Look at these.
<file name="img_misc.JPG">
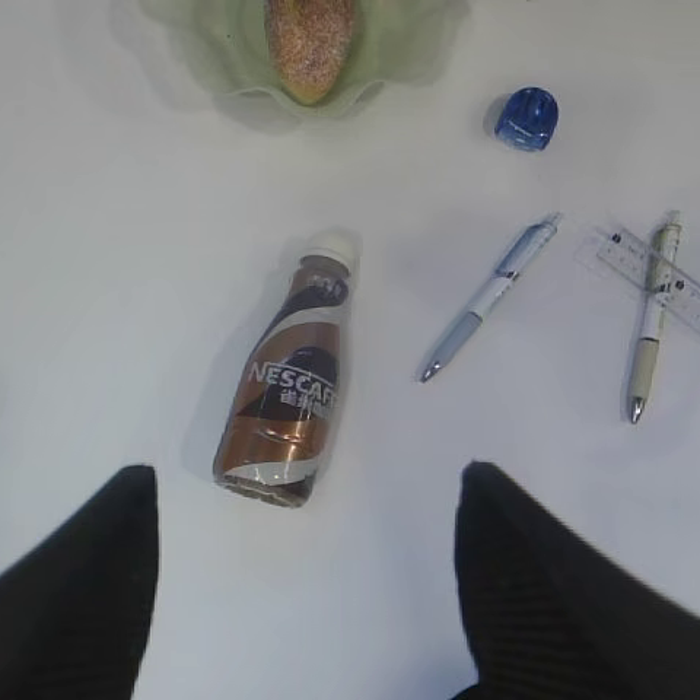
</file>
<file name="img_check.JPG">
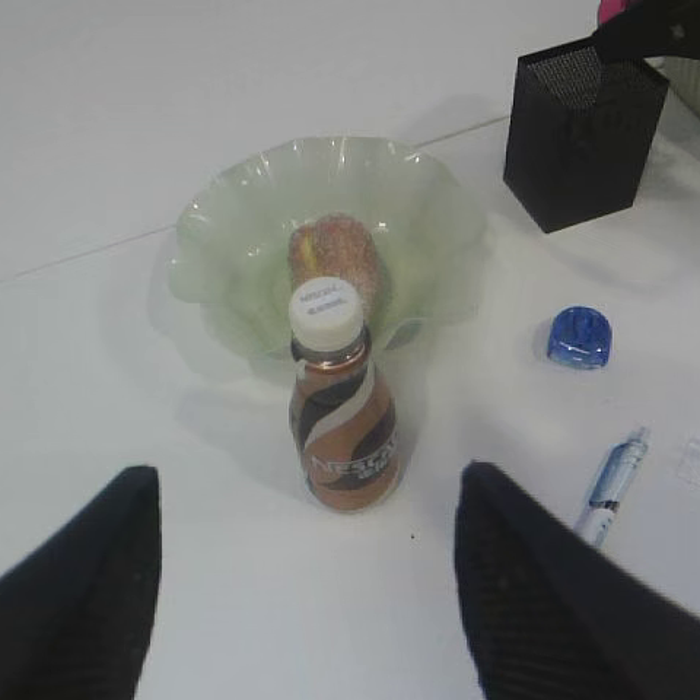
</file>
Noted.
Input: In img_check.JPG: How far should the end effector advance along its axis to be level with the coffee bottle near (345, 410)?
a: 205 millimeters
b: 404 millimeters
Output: a
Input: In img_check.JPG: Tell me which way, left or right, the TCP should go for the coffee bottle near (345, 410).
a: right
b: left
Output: a
